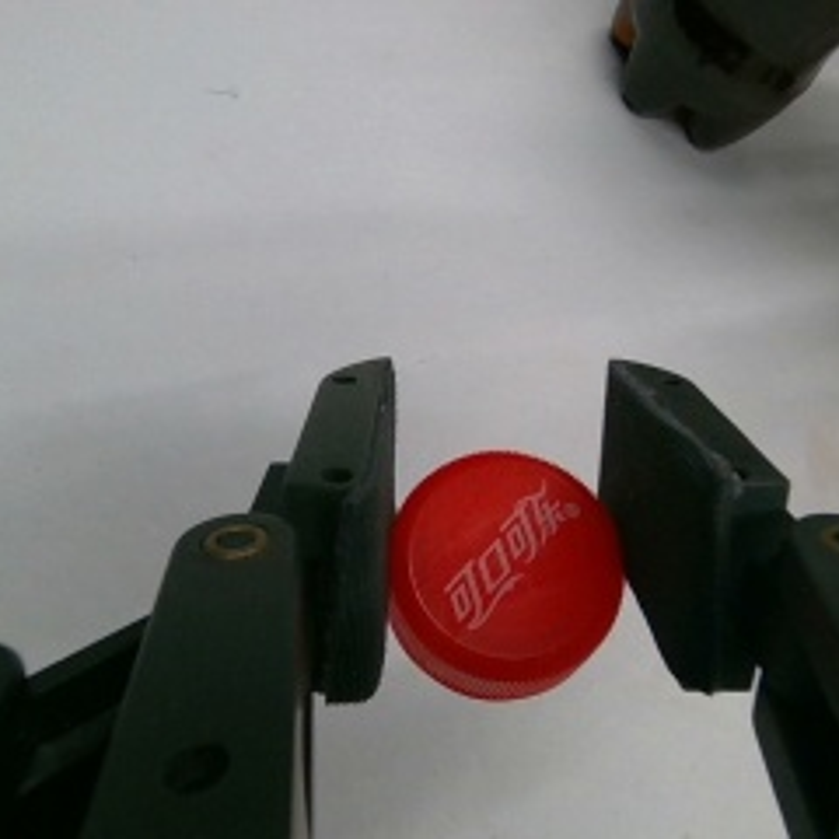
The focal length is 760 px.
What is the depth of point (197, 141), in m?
0.17
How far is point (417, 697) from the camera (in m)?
0.15
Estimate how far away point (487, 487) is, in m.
0.10
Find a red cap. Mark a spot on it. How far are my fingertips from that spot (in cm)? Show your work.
Where the fingertips would meet: at (512, 470), depth ≈ 11.4 cm
Red cap: at (505, 571), depth ≈ 9.6 cm
Forward = object depth - fingertip depth = 9.6 - 11.4 = -1.8 cm
Right of the fingertips ≈ -0.2 cm
Down from the fingertips ≈ 1.2 cm
Distance = √(forward² + right² + down²) = √((-1.8)² + (-0.2)² + 1.2²) = 2.2 cm
